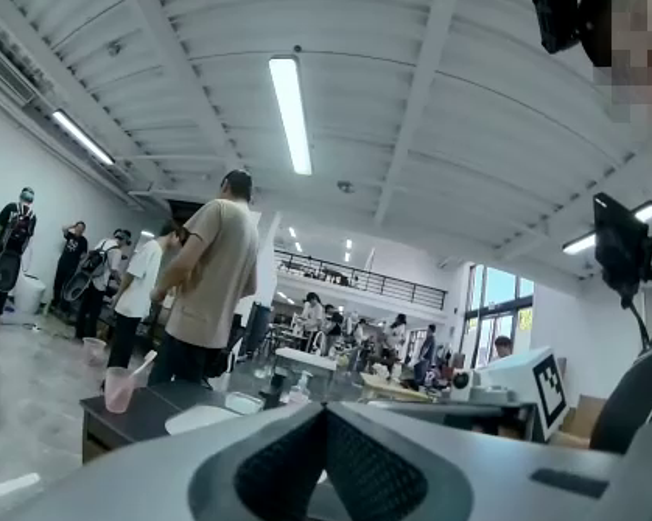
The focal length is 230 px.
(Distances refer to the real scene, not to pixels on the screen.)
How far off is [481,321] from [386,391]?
17.478ft

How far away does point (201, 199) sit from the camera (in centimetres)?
358.7

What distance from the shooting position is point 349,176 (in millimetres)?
2696

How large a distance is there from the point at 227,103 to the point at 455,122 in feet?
6.674

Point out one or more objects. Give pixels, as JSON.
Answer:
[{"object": "toothbrush", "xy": [147, 361]}]

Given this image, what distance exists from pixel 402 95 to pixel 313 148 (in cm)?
107.7

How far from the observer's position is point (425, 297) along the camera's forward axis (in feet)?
17.867

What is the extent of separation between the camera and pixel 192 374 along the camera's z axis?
0.901m

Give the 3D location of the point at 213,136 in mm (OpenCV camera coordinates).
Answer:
(-1171, -1350, 2250)

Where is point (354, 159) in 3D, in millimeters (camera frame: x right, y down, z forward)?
(294, -1072, 2413)

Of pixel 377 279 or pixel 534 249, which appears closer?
pixel 534 249

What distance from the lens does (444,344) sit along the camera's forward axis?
18.509 ft

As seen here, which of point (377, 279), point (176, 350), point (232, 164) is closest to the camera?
point (176, 350)

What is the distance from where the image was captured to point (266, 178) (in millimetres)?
3121

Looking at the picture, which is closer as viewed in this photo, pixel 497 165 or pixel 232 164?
pixel 497 165

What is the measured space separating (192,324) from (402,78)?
6.631 feet

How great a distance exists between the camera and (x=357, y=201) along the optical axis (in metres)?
3.137

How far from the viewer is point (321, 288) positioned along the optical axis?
5.116 metres
